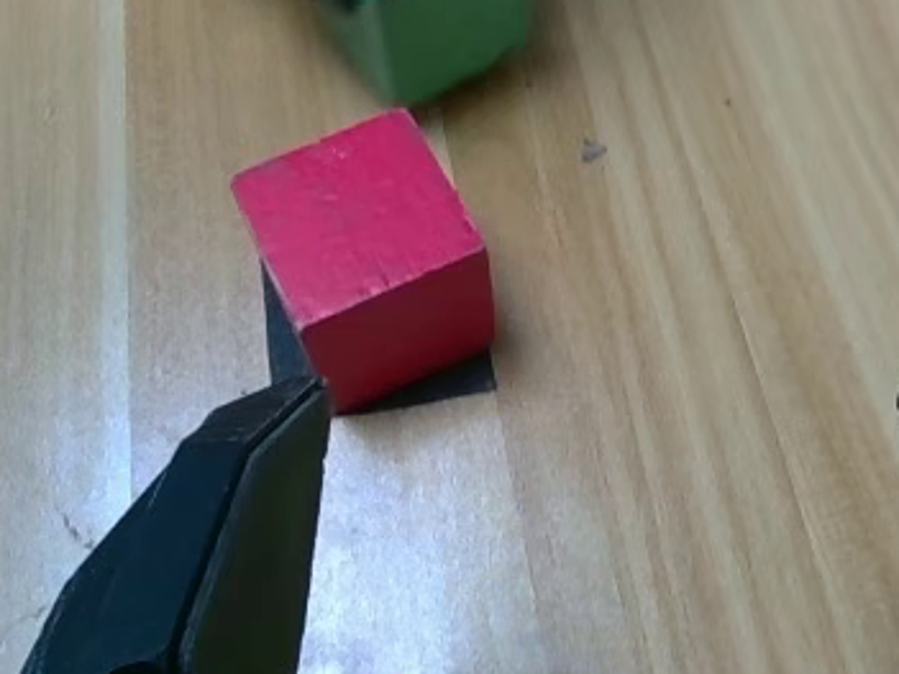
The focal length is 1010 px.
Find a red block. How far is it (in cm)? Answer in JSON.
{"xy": [367, 239], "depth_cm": 19.1}
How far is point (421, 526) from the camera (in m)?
0.205
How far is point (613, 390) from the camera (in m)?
0.218
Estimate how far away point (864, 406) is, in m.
0.216
